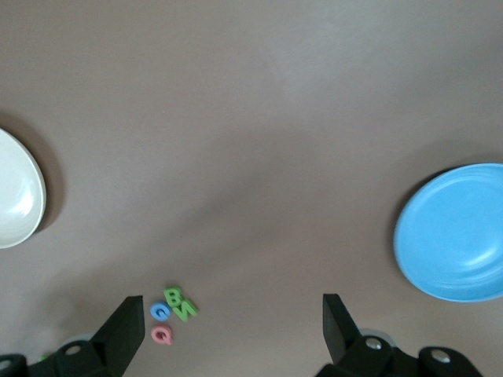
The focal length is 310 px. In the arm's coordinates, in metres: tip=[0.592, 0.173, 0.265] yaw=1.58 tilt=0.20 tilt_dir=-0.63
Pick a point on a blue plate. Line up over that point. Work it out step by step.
Blue plate: pixel (449, 227)
Going straight down, the gripper lands at: (266, 180)
Error right in the picture ≈ 0.254 m
Error up in the picture ≈ -0.062 m
Picture right, in the arm's axes = (cos(yaw), sin(yaw)) = (cos(1.58), sin(1.58)) = (-0.009, 1.000)
Picture up, in the arm's axes = (-sin(yaw), cos(yaw)) = (-1.000, -0.009)
Move = error right × picture right + error up × picture up = 0.254 × (-0.009, 1.000) + (-0.062) × (-1.000, -0.009) = (0.060, 0.255) m
Target = tip + move = (0.592, 0.173) + (0.060, 0.255) = (0.652, 0.428) m
Length of the move = √(0.060² + 0.255²) = 0.262 m
Lined up before the move (within 0.02 m)? 0.262 ≥ 0.02, so no
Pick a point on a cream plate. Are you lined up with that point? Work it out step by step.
Cream plate: pixel (21, 180)
Going straight down, the gripper lands at: (266, 180)
Error right in the picture ≈ -0.361 m
Error up in the picture ≈ -0.004 m
Picture right, in the arm's axes = (cos(yaw), sin(yaw)) = (cos(1.58), sin(1.58)) = (-0.009, 1.000)
Picture up, in the arm's axes = (-sin(yaw), cos(yaw)) = (-1.000, -0.009)
Move = error right × picture right + error up × picture up = -0.361 × (-0.009, 1.000) + (-0.004) × (-1.000, -0.009) = (0.007, -0.361) m
Target = tip + move = (0.592, 0.173) + (0.007, -0.361) = (0.599, -0.188) m
Length of the move = √(0.007² + (-0.361)²) = 0.361 m
Lined up (within 0.02 m)? 0.361 ≥ 0.02, so no
